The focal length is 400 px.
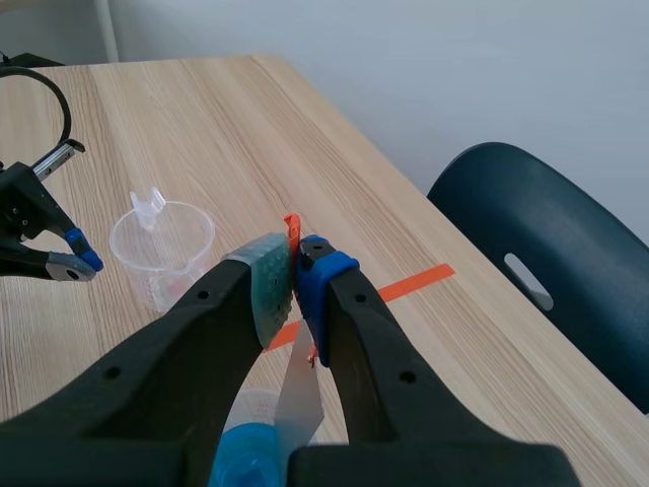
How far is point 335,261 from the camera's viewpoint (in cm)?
10.5

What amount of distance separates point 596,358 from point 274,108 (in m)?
0.635

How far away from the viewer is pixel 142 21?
113.3cm

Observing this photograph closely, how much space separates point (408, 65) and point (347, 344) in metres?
0.935

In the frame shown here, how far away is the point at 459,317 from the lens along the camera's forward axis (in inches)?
18.26

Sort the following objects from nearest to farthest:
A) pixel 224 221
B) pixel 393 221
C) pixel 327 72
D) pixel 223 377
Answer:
1. pixel 223 377
2. pixel 224 221
3. pixel 393 221
4. pixel 327 72

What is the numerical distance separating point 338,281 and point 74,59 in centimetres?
151.1

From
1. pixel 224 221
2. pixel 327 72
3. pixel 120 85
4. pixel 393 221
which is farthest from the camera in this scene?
pixel 327 72

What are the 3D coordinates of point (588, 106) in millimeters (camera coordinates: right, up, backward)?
(513, 270, -780)

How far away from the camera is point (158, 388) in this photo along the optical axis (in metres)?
0.067

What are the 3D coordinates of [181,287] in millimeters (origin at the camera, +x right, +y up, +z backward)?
(-139, -43, -367)

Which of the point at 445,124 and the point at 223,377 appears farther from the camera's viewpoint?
the point at 445,124

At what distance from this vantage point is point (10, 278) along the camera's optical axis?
0.408 meters

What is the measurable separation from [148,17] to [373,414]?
1.348m

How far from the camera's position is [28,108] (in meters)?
0.608

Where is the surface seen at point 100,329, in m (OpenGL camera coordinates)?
(-0.226, -0.086, -0.387)

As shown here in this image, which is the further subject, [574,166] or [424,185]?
[424,185]

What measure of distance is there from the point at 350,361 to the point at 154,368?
0.038m

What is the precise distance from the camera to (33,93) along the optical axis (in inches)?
24.99

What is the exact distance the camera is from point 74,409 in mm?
56

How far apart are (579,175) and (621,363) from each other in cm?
51.4

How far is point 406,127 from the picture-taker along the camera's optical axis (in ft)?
3.273
